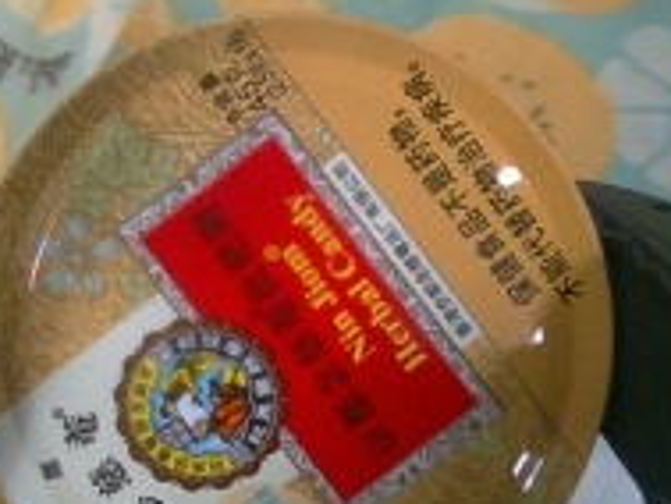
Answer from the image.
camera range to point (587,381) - 7.9 cm
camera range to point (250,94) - 7.6 cm
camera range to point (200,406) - 7.3 cm
